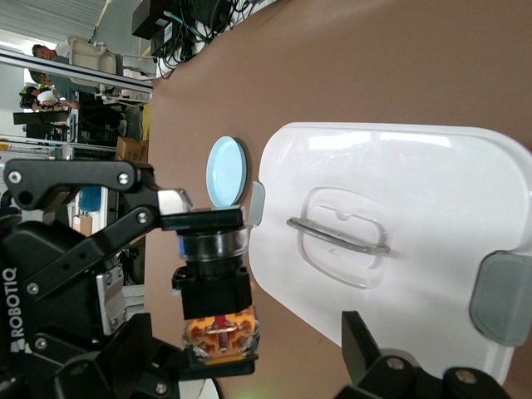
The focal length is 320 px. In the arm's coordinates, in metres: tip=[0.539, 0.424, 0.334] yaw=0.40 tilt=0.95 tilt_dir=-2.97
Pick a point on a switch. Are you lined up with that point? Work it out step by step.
Switch: pixel (215, 286)
Spot straight below the gripper: (246, 317)
Gap right in the picture ≈ 0.006 m, after correcting for the viewing angle (in raw pixels, the point is left of the landing spot)
Gap up in the picture ≈ 0.019 m
Picture right, in the arm's axes = (cos(yaw), sin(yaw)) = (cos(0.40), sin(0.40)) = (0.921, 0.389)
Picture up, in the arm's axes = (-sin(yaw), cos(yaw)) = (-0.389, 0.921)
Move = gap right × picture right + gap up × picture up = 0.006 × (0.921, 0.389) + 0.019 × (-0.389, 0.921) = (-0.002, 0.020) m
Target = tip + move = (0.539, 0.424) + (-0.002, 0.020) = (0.537, 0.444) m
Distance to move = √((-0.002)² + 0.020²) = 0.02010 m
Lined up (within 0.02 m)? 0.02010 ≥ 0.02, so no
